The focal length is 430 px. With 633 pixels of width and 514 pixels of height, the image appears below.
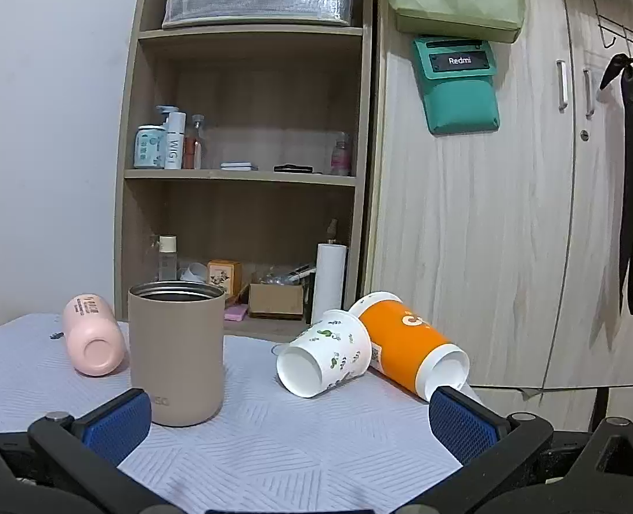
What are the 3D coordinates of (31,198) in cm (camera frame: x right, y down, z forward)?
(-92.2, -21.3, 118.2)

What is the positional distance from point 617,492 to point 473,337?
0.759 meters

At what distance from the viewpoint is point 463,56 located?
66.4 centimetres

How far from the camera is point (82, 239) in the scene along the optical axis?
1199mm

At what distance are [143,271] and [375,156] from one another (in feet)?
1.880

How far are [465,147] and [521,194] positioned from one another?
0.449ft

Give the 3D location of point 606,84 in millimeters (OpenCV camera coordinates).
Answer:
(582, -355, 672)

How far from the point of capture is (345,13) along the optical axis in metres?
0.764

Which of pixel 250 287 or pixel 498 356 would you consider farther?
pixel 250 287

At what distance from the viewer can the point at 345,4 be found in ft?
2.497

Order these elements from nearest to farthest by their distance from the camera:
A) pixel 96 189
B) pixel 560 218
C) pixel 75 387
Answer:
pixel 75 387 → pixel 560 218 → pixel 96 189

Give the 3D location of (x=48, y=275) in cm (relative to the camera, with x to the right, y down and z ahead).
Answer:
(-86.8, 4.4, 121.4)

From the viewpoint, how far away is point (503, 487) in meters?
0.064

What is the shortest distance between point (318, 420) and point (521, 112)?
670 mm

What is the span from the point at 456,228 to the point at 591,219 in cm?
29.7

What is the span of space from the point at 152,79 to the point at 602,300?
1.088 metres

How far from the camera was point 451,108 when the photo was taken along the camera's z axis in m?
0.691

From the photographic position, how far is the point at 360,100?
0.799 metres

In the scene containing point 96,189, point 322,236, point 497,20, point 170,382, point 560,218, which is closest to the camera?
point 170,382

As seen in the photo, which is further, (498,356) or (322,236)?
(322,236)

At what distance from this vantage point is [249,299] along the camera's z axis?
934 mm

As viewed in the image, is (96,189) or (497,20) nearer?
(497,20)

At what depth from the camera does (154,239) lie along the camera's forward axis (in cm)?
99.2
